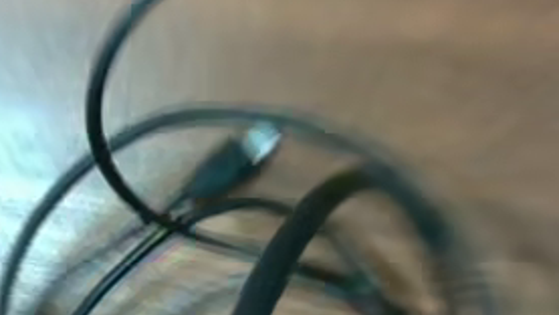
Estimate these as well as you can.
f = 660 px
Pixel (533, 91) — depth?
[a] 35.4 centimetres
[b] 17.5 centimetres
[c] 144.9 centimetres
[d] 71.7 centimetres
b
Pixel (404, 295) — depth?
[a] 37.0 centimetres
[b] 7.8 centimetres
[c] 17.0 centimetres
c
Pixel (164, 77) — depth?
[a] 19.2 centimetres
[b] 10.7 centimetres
a
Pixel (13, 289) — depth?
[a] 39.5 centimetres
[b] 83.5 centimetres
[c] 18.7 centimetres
c
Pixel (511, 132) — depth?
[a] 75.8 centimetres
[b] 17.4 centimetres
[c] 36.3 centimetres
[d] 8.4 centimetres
b
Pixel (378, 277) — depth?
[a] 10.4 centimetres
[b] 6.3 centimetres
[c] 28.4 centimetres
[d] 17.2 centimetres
d
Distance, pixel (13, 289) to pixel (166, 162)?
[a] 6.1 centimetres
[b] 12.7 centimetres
a
